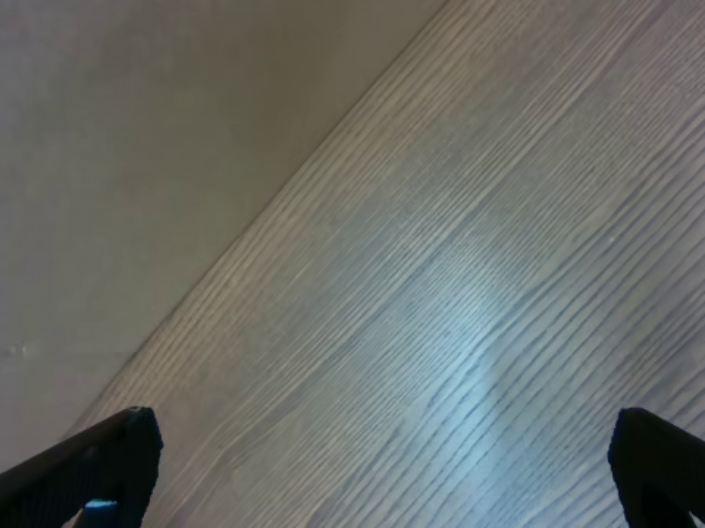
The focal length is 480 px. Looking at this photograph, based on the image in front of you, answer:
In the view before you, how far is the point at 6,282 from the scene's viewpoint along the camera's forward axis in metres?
0.365

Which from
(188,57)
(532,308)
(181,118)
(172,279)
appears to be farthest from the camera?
(172,279)

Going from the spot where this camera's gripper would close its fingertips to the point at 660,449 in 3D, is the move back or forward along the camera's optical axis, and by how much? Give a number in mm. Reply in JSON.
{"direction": "back", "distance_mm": 19}

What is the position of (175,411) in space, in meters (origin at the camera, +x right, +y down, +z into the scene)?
(-0.184, 0.154, 0.508)

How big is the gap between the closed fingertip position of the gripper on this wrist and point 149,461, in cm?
4.5

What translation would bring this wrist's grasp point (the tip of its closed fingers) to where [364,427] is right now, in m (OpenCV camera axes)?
(0.007, 0.113, 0.336)

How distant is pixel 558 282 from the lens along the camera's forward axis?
391 mm

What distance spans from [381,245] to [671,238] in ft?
0.803

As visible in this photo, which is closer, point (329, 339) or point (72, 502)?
point (72, 502)

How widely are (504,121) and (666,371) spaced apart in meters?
0.251

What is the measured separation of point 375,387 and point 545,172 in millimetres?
246

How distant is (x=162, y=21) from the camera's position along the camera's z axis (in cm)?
30.8

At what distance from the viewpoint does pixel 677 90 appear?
38.2cm

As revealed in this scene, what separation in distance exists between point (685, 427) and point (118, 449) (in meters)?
0.397

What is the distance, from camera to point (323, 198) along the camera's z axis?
0.488 metres

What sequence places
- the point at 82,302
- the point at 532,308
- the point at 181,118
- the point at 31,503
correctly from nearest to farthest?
the point at 31,503 < the point at 181,118 < the point at 532,308 < the point at 82,302

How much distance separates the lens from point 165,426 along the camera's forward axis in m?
0.509

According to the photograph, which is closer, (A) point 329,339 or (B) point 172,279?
(A) point 329,339

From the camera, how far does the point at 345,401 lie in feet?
1.449

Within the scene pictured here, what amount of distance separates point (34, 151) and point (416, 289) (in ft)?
0.997

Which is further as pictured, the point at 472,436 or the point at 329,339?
the point at 329,339

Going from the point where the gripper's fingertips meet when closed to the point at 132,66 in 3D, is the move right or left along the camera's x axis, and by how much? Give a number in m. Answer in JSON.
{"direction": "left", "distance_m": 0.147}

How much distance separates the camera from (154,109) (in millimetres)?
347

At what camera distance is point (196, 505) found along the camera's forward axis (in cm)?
48.0

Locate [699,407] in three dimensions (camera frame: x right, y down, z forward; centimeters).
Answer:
(26.0, 10.7, 34.0)

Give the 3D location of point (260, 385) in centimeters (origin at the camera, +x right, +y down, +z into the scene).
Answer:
(-9.0, 12.0, 47.6)

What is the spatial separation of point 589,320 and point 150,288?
0.406 meters
